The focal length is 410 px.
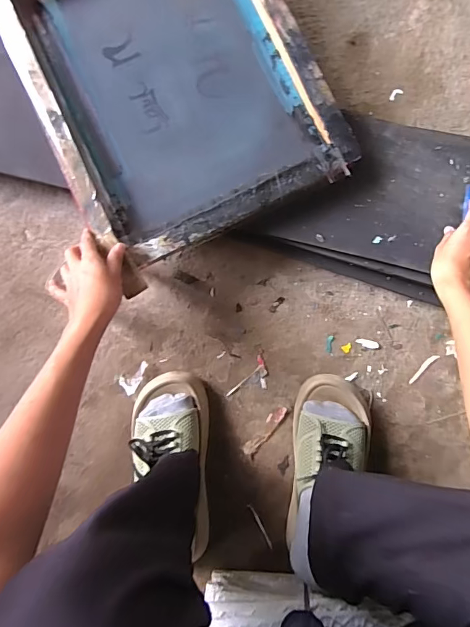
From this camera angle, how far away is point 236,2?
528 mm

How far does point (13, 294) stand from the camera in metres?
0.64

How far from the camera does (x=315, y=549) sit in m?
0.48

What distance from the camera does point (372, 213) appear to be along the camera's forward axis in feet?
1.71

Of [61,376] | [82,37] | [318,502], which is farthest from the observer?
[82,37]

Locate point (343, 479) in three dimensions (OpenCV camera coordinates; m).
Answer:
(0.121, 0.179, 0.464)

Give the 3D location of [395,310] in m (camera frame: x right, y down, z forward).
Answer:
(0.232, -0.006, 0.575)

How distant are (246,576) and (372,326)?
1.251 ft

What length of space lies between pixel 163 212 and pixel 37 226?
21.4cm

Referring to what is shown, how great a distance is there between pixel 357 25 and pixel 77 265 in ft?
1.78

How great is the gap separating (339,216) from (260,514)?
426mm

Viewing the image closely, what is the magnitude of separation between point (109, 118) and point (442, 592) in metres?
0.63

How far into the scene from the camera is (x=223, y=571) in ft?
1.99

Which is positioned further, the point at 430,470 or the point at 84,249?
the point at 430,470

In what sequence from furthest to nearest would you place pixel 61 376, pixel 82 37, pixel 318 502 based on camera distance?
1. pixel 82 37
2. pixel 318 502
3. pixel 61 376

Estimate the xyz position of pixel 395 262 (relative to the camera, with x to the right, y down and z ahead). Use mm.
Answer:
(210, -68, 513)

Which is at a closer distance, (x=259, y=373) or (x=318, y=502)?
(x=318, y=502)

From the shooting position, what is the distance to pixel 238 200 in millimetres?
504

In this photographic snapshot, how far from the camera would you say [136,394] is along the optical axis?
0.61 metres

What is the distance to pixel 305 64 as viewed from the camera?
48.5 centimetres

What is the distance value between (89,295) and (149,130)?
251 millimetres

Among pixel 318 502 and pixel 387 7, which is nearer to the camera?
pixel 318 502

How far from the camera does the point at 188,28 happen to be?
537 millimetres
